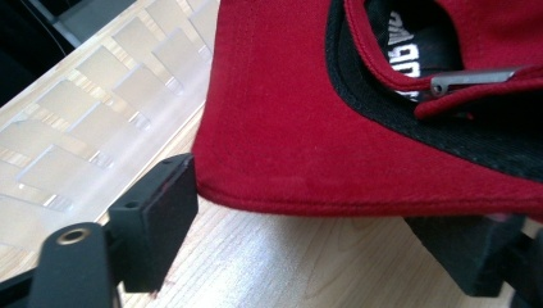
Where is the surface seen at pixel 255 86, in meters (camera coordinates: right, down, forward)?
(-0.009, -0.038, 0.156)

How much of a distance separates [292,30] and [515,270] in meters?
0.157

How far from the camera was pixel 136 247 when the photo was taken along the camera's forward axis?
0.067 m

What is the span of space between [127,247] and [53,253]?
0.014m

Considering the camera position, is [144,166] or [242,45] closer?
[242,45]

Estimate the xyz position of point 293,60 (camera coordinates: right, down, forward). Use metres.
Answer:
(0.013, -0.055, 0.164)

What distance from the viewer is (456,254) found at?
0.075m

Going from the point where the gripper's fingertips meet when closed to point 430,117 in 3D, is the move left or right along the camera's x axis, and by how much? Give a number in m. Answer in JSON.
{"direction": "right", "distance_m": 0.055}

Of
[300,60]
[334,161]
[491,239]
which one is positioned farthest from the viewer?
[300,60]

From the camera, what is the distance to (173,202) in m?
0.080

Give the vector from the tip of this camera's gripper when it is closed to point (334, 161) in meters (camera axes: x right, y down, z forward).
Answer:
(0.013, -0.005, -0.014)

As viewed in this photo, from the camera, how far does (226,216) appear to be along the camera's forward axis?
21.8cm

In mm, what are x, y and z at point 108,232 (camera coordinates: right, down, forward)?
(-39, 19, 66)

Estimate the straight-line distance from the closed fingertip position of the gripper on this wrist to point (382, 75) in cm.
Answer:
6.1

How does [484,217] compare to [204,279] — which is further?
[204,279]

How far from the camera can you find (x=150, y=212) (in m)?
0.067

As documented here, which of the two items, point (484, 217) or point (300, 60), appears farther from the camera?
point (300, 60)

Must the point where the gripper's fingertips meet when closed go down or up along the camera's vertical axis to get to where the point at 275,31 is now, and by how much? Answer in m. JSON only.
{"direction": "up", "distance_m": 0.084}

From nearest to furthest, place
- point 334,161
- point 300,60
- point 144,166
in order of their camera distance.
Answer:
1. point 334,161
2. point 300,60
3. point 144,166

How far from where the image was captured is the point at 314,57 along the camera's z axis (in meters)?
0.164

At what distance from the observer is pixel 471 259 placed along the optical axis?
0.232 ft

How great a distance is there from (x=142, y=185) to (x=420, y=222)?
0.085m

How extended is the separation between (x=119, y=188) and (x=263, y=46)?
0.535 feet

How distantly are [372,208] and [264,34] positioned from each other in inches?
5.28

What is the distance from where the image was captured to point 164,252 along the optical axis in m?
0.074

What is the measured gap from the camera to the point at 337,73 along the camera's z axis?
5.86 inches

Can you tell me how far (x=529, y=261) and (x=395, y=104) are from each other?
79 mm
